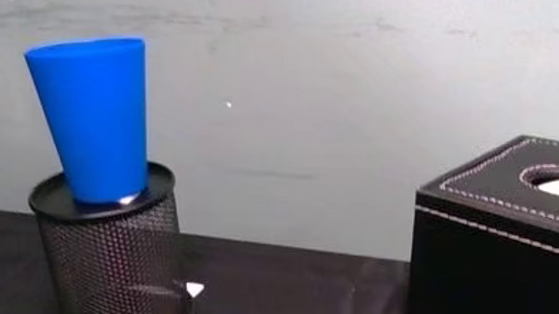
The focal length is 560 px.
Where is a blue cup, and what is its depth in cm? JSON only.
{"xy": [90, 83], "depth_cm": 27.6}
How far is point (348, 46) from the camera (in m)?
0.626
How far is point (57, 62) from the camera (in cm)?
27.1
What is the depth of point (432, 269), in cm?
31.2
